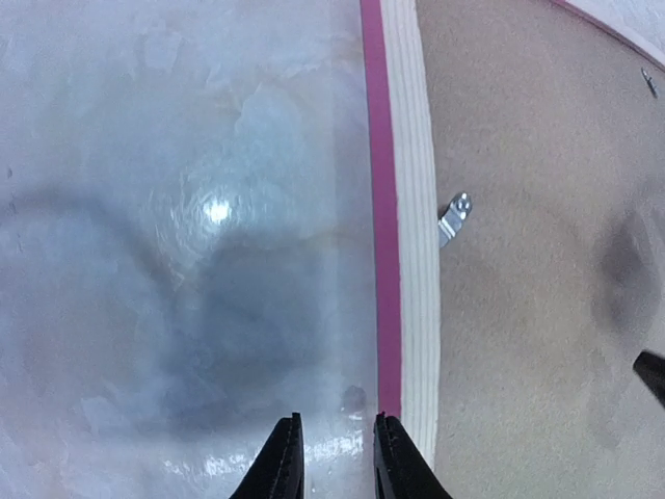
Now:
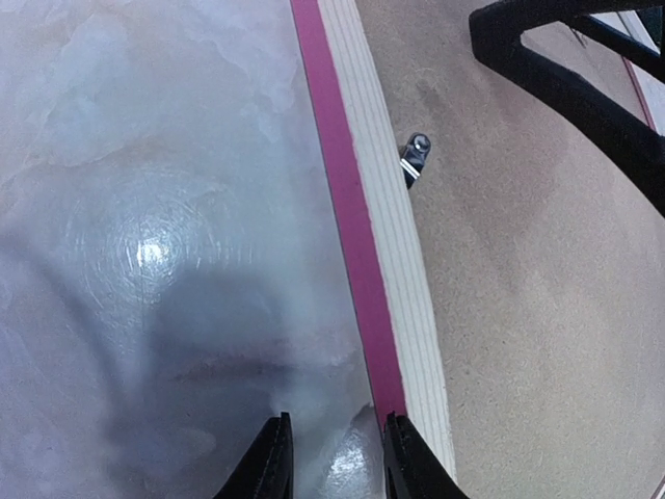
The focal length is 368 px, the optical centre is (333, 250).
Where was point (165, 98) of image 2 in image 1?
[346, 188]
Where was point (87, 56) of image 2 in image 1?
[264, 136]
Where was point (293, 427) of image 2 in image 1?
on the gripper
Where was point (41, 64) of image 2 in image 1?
[214, 140]
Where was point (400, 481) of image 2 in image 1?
on the gripper
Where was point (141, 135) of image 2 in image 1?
[328, 224]
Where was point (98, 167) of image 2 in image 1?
[291, 253]
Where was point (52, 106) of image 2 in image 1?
[236, 189]
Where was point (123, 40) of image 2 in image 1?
[297, 121]
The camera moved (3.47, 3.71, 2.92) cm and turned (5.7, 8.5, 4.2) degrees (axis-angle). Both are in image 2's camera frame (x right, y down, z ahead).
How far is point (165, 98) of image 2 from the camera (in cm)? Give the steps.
In image 1: (346, 188)
Lens distortion: too large to triangulate
Depth ≈ 9.5 cm
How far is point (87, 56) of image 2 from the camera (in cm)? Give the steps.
In image 1: (264, 136)
Lens distortion: too large to triangulate
Depth ≈ 8.6 cm
